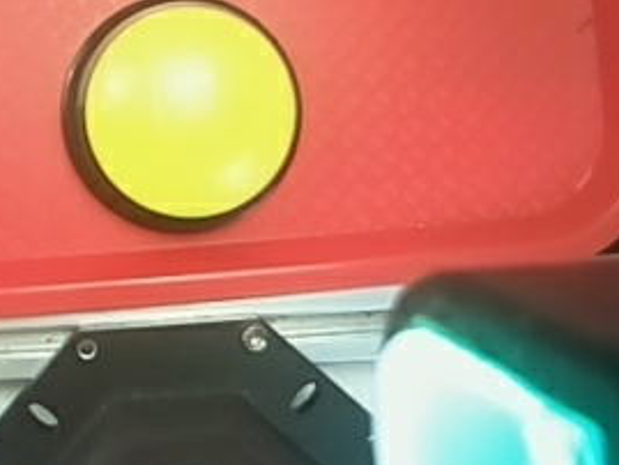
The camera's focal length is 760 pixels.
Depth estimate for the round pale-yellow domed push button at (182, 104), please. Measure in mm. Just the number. 256
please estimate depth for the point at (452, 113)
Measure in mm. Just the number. 314
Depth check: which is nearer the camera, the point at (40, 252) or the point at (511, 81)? point at (40, 252)
